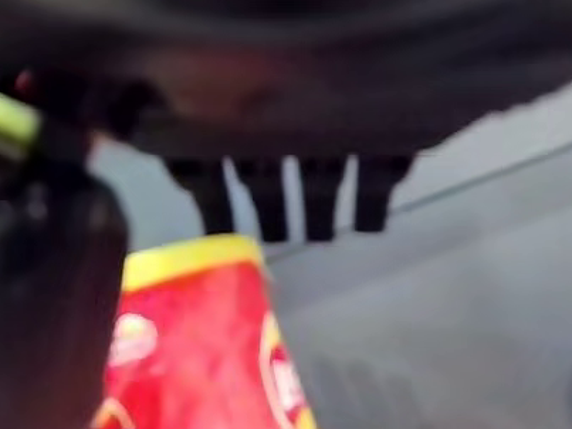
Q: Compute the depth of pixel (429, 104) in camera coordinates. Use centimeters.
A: Around 6.4 centimeters.
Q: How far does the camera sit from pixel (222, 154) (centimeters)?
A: I'd estimate 8.5 centimeters.
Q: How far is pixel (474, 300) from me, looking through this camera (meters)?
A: Roughly 0.291 meters from the viewpoint.
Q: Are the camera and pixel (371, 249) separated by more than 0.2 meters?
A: Yep.
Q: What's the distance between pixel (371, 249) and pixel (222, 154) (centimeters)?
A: My estimate is 24.0 centimeters.
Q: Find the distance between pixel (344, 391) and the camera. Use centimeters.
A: That's 29.7 centimeters.
